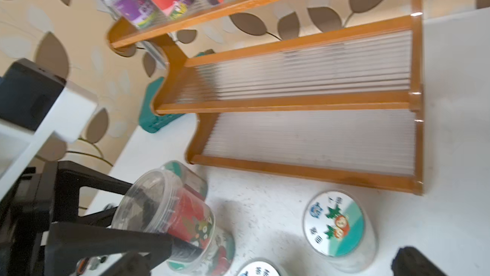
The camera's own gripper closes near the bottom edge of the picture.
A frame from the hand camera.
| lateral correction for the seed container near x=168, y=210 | left |
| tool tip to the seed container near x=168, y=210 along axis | 8.5 cm |
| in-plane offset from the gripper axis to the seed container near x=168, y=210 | left: 7.7 cm and down: 5.9 cm |
